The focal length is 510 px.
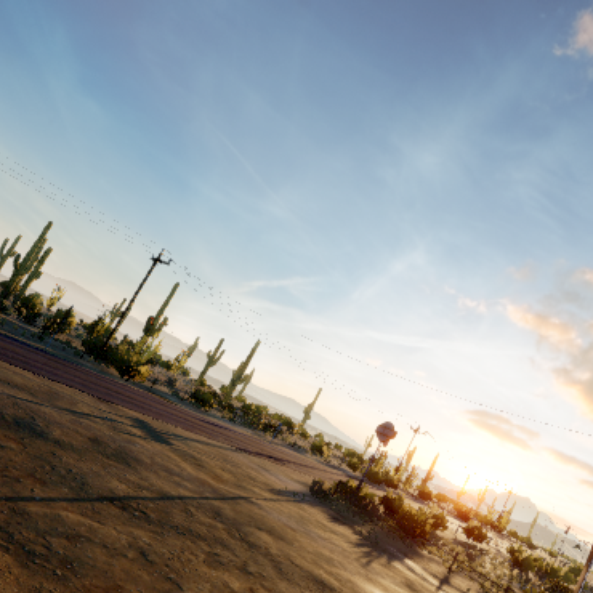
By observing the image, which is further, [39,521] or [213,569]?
[213,569]

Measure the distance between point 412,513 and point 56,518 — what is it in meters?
19.9

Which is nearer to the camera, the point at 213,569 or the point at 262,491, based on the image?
the point at 213,569

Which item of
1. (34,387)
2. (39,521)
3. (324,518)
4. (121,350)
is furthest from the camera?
(121,350)

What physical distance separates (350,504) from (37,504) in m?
19.3

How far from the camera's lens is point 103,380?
2643cm

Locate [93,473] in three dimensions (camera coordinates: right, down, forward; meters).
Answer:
(-4.26, 3.91, 11.24)

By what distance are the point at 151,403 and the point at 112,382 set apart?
2.67m

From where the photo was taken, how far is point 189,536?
10.1m

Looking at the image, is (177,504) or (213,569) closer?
(213,569)

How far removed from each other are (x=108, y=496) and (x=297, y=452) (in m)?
34.9

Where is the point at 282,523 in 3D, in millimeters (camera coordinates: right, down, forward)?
(-346, 6657, 14249)

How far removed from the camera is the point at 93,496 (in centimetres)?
1000

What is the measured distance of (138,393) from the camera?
2836 cm

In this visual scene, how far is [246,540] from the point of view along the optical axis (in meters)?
11.2

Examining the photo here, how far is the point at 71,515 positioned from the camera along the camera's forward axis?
28.3ft

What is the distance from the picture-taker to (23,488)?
8.98m

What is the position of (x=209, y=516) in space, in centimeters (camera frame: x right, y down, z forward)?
(-201, 529, 1187)

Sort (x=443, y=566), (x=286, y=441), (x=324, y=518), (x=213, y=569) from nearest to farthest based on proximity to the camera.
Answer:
(x=213, y=569) < (x=324, y=518) < (x=443, y=566) < (x=286, y=441)

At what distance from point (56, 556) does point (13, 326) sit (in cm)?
2550

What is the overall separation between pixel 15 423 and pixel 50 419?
1.55 meters

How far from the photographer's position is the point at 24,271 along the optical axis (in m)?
47.7

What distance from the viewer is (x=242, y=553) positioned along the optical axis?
10.3 m
